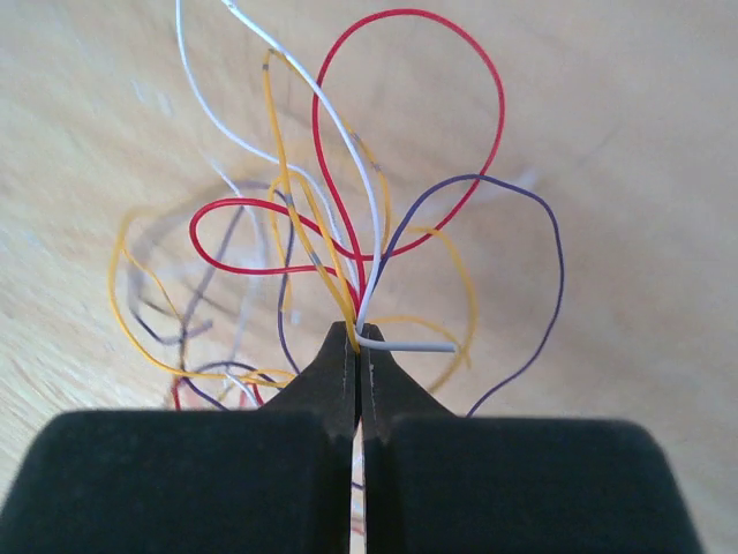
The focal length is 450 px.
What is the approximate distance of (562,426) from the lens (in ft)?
0.106

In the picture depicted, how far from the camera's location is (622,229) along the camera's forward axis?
0.792 ft

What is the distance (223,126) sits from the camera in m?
0.244

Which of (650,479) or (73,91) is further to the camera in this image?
(73,91)

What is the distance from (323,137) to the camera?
9.57 inches

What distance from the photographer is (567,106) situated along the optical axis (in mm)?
241

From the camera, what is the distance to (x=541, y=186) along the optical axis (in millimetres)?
242

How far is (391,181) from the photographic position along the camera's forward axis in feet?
0.797

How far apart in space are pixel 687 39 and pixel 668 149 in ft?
0.198

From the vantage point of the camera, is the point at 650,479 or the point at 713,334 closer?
the point at 650,479

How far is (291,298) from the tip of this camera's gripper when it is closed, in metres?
0.100

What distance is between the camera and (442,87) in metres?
0.242

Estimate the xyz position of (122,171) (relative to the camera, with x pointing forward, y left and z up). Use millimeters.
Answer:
(245, 126, 54)

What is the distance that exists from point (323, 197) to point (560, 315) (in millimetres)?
145

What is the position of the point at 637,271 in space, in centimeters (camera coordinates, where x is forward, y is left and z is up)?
(24.1, -15.5, 0.0)

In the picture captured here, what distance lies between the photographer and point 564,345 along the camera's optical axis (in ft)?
0.796

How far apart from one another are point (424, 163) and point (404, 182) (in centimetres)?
1.5

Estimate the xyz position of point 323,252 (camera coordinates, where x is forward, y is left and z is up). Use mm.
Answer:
(244, 18, 11)

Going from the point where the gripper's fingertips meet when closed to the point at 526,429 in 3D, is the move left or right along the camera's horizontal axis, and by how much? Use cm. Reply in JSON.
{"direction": "right", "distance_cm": 1.8}

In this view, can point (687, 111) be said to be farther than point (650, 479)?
Yes

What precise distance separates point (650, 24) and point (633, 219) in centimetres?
10.6

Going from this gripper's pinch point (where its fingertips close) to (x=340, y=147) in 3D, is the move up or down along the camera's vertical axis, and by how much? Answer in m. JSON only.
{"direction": "up", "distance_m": 0.085}

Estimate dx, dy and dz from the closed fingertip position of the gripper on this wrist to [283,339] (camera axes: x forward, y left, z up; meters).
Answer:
(0.096, 0.034, -0.019)

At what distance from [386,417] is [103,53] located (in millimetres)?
262
